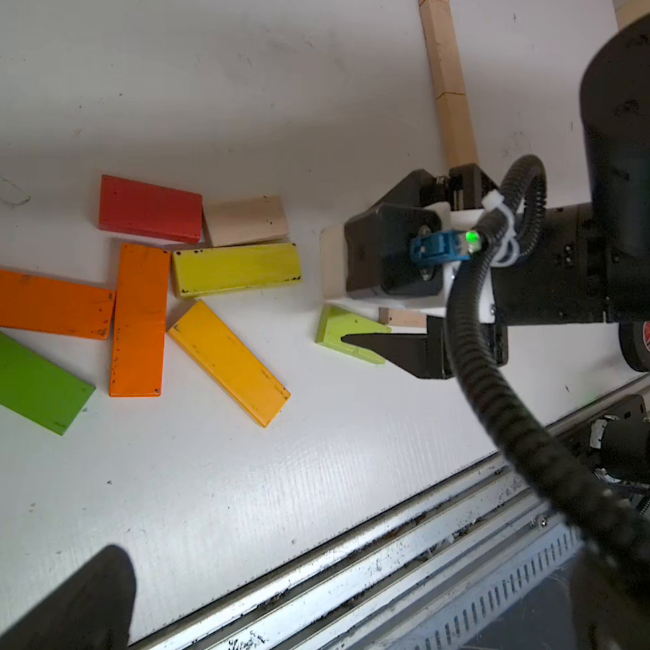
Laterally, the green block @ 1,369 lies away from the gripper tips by 18.8 cm left.
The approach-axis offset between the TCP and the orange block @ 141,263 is 19.9 cm.
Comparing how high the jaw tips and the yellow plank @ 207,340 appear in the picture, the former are lower.
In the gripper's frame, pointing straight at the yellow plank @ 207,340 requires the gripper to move down.
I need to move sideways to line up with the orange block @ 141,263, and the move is 13.1 cm left.
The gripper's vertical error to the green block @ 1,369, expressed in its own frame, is 4.0 cm down.
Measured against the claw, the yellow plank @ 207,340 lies left.
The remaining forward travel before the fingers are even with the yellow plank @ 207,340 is 19.2 cm.
